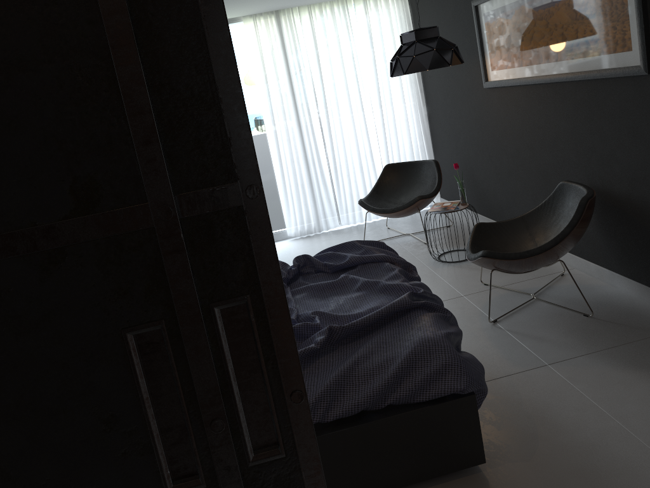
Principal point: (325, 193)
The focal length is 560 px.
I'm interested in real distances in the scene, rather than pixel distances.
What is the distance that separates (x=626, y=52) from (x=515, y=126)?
142cm

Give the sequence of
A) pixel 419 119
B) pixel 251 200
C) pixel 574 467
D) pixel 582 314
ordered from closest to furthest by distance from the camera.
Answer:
pixel 251 200 < pixel 574 467 < pixel 582 314 < pixel 419 119

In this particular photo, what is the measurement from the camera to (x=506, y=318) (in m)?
3.46

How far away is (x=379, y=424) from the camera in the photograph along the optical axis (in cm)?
210

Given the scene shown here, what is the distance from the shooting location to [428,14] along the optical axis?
5.76 meters

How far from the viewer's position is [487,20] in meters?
4.52

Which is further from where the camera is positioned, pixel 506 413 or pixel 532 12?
pixel 532 12

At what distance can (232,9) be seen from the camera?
5.38m

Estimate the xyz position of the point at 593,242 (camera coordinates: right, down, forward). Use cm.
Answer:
(179, 32, 375)

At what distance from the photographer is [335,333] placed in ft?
7.83

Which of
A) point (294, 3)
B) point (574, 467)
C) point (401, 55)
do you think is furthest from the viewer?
point (294, 3)

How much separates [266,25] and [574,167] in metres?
3.55

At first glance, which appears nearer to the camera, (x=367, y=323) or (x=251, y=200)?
(x=251, y=200)

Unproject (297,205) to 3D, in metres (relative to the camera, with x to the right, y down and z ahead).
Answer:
(-0.31, 0.13, 6.35)

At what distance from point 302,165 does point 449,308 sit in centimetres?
299

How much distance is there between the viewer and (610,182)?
135 inches

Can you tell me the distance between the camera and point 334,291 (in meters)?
2.96

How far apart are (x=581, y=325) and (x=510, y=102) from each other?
193 centimetres

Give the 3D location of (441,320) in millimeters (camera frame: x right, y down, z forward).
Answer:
(517, 562, 2490)

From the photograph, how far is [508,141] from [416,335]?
2.77m

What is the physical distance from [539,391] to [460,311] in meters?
1.05

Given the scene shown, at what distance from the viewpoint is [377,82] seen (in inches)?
245
